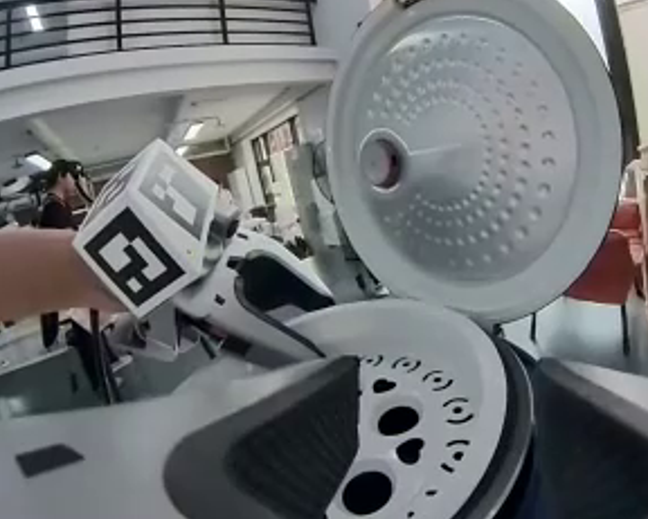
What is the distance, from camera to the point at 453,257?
0.254 m

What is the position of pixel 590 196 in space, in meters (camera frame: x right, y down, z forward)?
(0.145, -0.031, 0.146)

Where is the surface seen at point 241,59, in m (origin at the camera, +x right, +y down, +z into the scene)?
(-1.091, -2.265, 3.724)

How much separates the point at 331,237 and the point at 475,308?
470.5cm

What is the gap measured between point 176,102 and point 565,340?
5262mm

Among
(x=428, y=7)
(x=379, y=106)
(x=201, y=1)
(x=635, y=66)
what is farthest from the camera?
(x=201, y=1)

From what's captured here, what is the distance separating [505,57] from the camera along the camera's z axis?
0.547ft

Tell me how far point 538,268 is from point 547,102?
0.107 meters

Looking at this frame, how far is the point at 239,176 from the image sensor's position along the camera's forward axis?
24.290 ft

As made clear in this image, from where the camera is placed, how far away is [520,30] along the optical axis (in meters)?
0.150

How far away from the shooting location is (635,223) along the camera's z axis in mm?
1256

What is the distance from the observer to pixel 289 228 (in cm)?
639.4

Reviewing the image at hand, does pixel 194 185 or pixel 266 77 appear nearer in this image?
pixel 194 185

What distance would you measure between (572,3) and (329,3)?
3261mm

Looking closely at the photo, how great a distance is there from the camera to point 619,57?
1.600 meters

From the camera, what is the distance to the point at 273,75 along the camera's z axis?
3988mm
